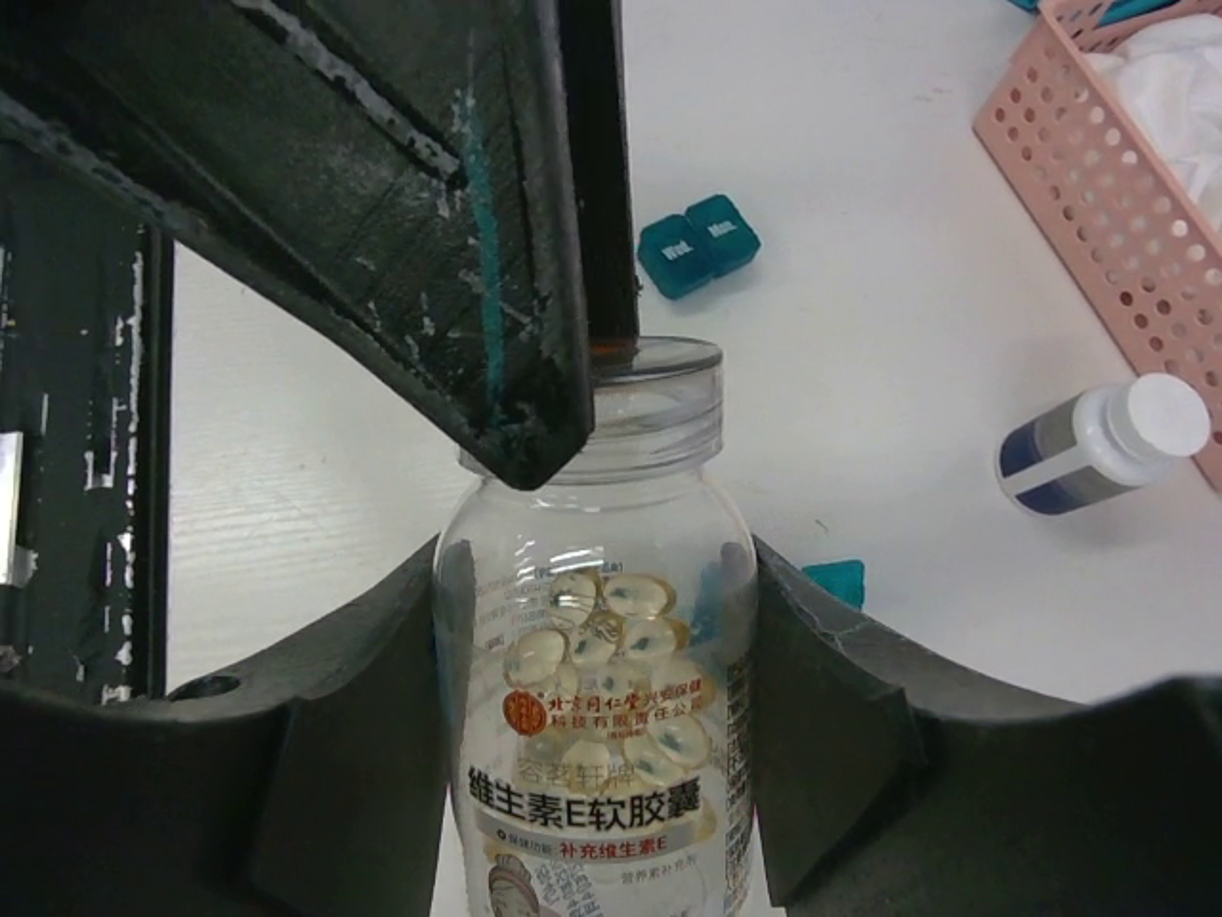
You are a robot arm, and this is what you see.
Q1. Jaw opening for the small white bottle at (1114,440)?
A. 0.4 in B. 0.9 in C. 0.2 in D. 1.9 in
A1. D

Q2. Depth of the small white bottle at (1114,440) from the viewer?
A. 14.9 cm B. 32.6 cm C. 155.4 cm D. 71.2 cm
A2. B

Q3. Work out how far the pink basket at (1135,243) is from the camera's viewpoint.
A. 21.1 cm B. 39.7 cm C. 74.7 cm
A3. B

